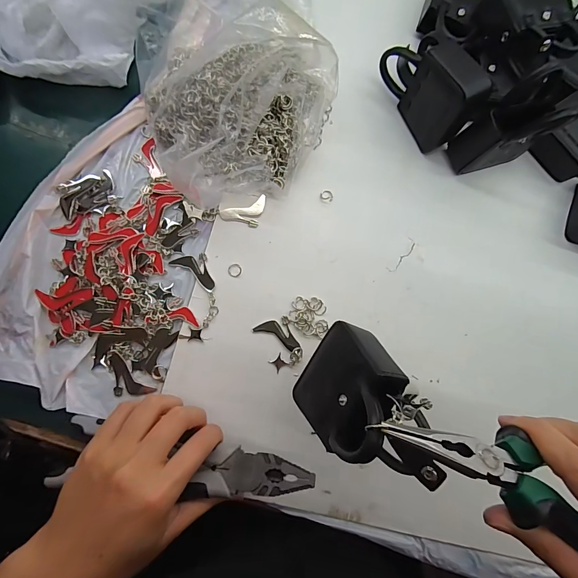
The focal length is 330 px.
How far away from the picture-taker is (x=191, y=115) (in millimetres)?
301

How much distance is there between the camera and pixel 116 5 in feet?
0.96

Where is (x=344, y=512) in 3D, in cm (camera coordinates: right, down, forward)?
(4.9, 19.7, 28.9)

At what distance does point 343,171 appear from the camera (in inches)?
13.14

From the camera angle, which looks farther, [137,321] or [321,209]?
[321,209]

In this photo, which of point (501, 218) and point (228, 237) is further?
point (501, 218)

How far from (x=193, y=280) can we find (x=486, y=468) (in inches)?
10.00

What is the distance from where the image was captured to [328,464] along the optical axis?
298 mm

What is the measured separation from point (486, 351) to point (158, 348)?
0.31 m

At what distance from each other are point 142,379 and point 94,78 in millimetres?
287

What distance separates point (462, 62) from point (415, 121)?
0.06 metres

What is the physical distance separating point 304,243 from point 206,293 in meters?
0.11

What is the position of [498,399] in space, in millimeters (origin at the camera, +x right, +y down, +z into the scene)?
(200, 106, 312)

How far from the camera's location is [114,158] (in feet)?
1.02

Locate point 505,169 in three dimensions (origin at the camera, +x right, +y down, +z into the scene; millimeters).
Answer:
(234, -129, 355)

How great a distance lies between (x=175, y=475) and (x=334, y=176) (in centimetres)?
29.1

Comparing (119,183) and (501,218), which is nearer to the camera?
(119,183)

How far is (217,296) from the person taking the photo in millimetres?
303

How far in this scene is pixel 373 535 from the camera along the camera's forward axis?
28.8cm

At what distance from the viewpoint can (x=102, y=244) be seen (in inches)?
11.61

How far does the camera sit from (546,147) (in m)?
0.35
